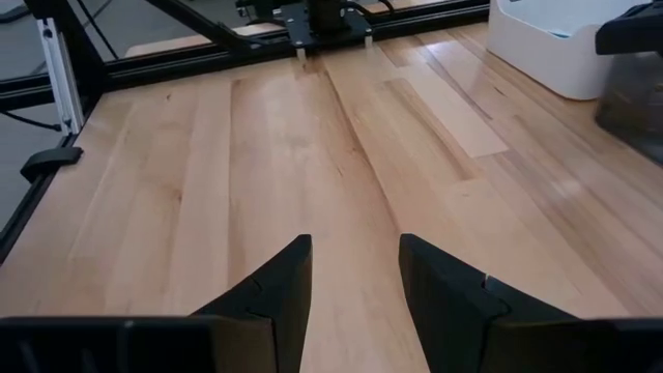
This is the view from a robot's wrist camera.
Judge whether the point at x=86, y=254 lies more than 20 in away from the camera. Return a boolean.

false

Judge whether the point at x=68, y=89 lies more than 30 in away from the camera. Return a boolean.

false

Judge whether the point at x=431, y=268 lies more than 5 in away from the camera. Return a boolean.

false

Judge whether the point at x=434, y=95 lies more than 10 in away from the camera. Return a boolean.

true

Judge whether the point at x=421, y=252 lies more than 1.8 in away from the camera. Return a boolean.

true

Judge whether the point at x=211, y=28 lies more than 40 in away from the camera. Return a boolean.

false

